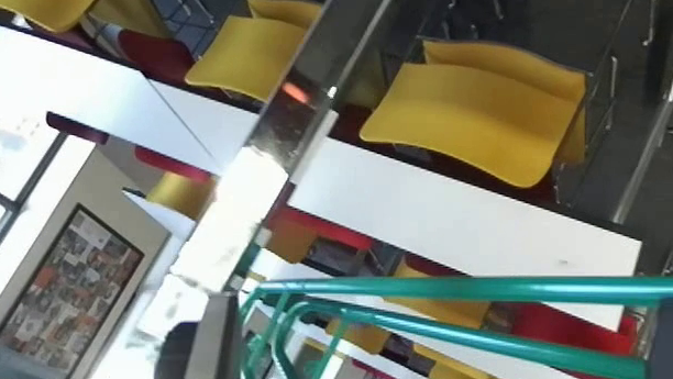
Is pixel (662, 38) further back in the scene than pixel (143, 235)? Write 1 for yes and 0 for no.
0
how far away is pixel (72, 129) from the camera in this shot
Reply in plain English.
About 355cm from the camera.
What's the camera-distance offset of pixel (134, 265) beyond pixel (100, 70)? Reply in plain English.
Approximately 305cm.
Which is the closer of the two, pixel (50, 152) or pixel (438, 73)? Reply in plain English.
Pixel (438, 73) is closer.
